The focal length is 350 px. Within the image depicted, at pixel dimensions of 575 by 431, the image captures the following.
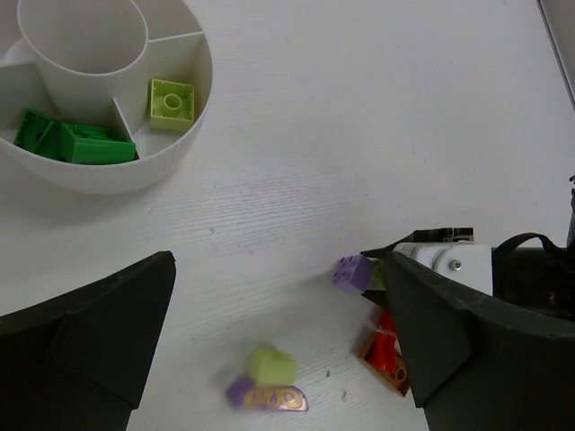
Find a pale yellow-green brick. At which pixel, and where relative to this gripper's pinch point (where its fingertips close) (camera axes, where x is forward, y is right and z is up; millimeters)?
(171, 101), offset (125, -88, 110)

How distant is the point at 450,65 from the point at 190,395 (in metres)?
0.510

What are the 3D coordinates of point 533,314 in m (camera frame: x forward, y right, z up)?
(0.080, 0.056, -0.022)

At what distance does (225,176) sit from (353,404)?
250mm

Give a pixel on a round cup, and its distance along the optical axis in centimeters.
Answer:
[83, 40], 23.3 centimeters

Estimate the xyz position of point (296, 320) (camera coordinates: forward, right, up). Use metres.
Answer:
(0.329, 0.005, -0.093)

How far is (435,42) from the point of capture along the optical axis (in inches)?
18.92

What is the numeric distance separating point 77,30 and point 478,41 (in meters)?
0.532

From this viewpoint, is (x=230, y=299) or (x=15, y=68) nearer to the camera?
(x=15, y=68)

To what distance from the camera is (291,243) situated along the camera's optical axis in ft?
1.121

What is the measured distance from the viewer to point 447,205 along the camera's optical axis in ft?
1.418

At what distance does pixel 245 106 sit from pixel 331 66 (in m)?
0.123

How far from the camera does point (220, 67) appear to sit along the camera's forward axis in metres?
0.347

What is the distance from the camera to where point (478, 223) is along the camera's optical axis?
1.469ft

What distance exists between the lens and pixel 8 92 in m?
0.208

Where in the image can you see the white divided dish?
(180, 135)

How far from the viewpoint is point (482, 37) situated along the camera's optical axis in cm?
52.5

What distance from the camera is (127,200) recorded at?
0.291m

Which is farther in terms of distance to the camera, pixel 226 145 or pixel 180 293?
pixel 226 145

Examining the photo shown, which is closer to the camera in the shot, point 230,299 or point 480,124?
point 230,299
